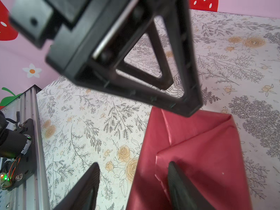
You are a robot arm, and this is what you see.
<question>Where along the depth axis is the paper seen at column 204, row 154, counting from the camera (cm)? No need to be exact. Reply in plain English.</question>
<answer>From the viewpoint of this photo, the paper seen at column 204, row 154 is 10 cm away.</answer>
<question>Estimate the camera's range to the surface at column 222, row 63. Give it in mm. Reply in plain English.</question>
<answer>The range from the camera to the surface at column 222, row 63 is 308 mm.</answer>
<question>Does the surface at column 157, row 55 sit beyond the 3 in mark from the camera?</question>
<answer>yep</answer>
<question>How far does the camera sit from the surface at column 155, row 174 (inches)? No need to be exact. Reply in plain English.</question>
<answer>Measured from the camera, the surface at column 155, row 174 is 4 in away.</answer>
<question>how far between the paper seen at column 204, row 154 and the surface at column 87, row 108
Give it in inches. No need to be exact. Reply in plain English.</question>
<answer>The 3D distance between the paper seen at column 204, row 154 and the surface at column 87, row 108 comes to 13 in.</answer>
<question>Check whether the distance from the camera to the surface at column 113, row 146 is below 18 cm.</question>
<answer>nope</answer>
